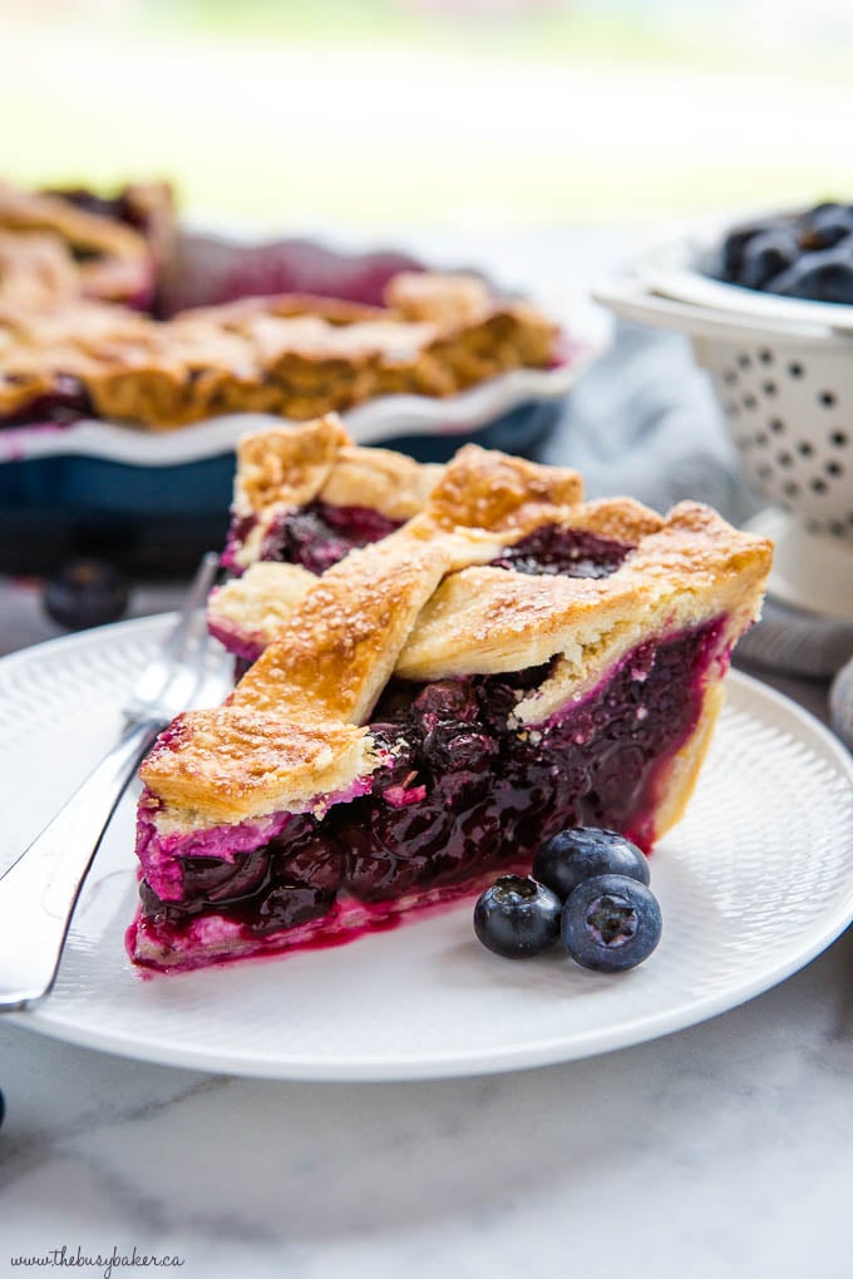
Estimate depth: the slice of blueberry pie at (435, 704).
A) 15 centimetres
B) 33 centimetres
B)
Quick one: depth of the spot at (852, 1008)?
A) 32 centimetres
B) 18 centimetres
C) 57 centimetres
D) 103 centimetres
A)
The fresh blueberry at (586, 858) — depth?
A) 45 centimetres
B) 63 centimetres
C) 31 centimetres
C)
